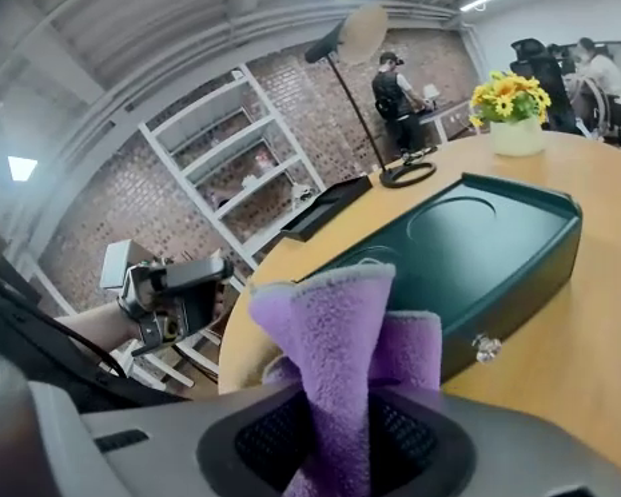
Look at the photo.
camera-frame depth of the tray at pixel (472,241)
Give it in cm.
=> 12.6 cm
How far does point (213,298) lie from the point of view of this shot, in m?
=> 0.273 m
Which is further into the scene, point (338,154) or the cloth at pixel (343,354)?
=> Point (338,154)
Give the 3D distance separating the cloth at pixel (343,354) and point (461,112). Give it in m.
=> 5.062 m
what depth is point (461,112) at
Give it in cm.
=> 303.9 cm
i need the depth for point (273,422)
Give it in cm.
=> 6.1 cm
